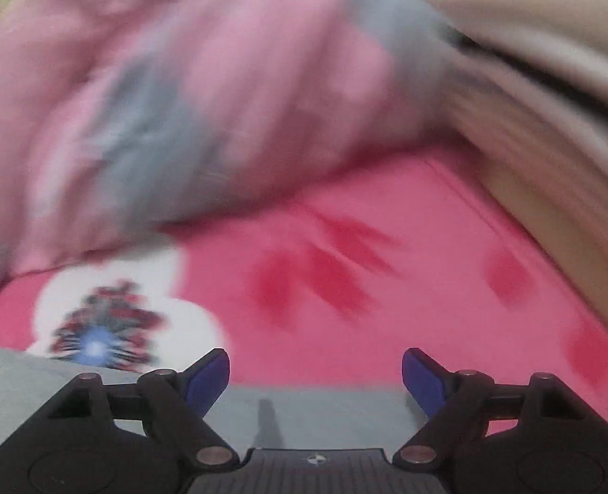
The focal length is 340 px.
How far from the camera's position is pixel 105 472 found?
47mm

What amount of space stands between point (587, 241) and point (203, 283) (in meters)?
0.298

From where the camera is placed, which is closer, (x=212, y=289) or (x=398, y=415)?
(x=398, y=415)

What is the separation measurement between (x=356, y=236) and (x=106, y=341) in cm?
23.1

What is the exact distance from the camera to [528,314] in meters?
0.203

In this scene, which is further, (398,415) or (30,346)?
(30,346)

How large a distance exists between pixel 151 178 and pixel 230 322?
0.142 meters

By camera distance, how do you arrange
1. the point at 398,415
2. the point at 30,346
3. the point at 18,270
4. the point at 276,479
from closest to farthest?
the point at 276,479
the point at 398,415
the point at 30,346
the point at 18,270

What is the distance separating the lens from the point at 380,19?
263 mm

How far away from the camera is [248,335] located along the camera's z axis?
0.778 feet

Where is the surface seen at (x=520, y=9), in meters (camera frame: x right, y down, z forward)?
(0.122, -0.142, 0.139)

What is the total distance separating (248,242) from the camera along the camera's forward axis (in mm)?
304

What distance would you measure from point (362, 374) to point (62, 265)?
34.9 cm

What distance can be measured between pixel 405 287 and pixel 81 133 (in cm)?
31.2

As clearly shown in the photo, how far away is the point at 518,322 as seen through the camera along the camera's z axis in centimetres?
20.0

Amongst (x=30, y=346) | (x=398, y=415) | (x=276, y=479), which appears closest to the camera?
(x=276, y=479)

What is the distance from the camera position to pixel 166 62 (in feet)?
0.894

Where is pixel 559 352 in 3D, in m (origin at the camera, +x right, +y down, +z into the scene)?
(0.166, 0.066, 0.177)

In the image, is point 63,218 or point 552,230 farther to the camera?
point 63,218

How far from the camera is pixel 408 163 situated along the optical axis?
1.101 ft

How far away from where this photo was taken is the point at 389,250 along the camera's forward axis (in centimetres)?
26.9

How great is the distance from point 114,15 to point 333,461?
0.476 m

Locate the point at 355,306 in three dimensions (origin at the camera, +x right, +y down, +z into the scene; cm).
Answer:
(3.6, 4.1, 23.7)
